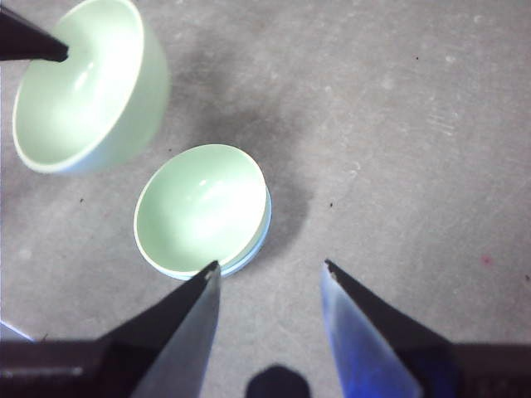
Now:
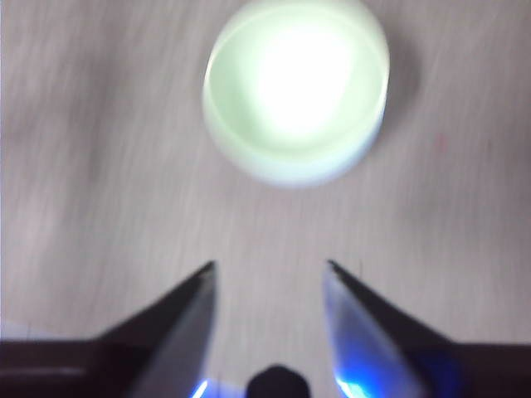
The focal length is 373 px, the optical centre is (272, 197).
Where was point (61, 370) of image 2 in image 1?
on the gripper
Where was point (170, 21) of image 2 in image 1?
[270, 94]
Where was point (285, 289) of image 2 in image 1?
[321, 357]
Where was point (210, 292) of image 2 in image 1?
on the gripper
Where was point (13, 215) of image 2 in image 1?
[73, 212]
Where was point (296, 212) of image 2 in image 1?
hidden
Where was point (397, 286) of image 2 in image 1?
hidden
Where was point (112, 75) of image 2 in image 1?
[207, 122]
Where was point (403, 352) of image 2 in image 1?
on the gripper
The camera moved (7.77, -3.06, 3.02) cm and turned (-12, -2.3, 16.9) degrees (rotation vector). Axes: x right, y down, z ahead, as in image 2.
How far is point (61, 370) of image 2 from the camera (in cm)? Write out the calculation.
In image 1: it moves with the camera, so can't triangulate
Estimated depth: about 5.3 cm
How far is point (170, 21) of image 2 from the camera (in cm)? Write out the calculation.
In image 1: (270, 94)
Lens distortion: small
Corrected for the turn = (270, 94) rotated by (12, 2.3, -16.9) degrees = (241, 8)
Disparity in x = 241 - 170 = 71 px
Pixels from centre = 241 - 272 = -31 px
Depth = (focal length * move right - pixels from centre * move ahead) / disparity = (373 * 7.77 - (-31) * 3.02) / 71 = (2898.21 - (-93.62)) / 71 = 2991.83 / 71 = 42.1 cm
